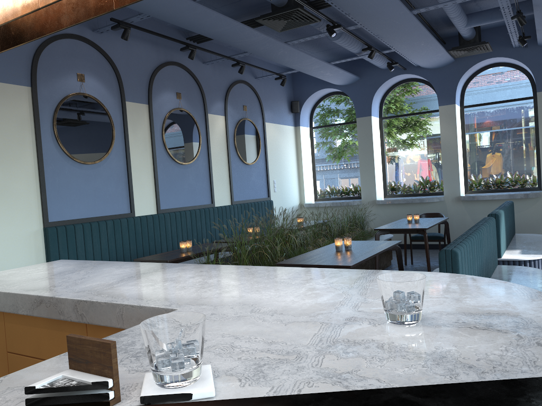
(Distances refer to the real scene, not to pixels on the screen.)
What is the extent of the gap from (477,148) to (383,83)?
218 cm

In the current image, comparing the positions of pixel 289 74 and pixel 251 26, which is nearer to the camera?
pixel 251 26

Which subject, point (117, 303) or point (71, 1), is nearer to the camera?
point (117, 303)

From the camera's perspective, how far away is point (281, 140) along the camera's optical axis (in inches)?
383

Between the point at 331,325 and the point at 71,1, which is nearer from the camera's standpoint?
the point at 331,325

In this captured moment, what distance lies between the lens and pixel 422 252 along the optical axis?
863cm

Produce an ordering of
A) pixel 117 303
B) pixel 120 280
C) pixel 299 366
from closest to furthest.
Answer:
1. pixel 299 366
2. pixel 117 303
3. pixel 120 280

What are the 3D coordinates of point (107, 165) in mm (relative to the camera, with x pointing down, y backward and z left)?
(-476, -5905, 2054)

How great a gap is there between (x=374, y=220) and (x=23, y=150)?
6.61 m

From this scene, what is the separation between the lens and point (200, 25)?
18.2 ft

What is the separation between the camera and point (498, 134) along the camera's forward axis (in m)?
8.69

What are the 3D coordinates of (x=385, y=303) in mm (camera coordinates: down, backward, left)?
(227, -1058, -257)

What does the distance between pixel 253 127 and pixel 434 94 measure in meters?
3.62

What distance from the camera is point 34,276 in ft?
6.89

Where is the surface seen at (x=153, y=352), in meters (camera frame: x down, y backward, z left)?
(0.24, -0.75, 0.19)

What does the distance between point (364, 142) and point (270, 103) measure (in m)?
2.07

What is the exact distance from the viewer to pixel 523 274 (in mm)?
4315

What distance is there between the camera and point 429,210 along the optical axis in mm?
8941

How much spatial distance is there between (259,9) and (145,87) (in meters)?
1.92

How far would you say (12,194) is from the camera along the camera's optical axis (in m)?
4.85

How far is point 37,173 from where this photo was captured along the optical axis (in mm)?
5094

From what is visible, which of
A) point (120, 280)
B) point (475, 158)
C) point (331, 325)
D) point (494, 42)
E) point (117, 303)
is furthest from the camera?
point (475, 158)

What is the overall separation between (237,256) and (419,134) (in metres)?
6.09
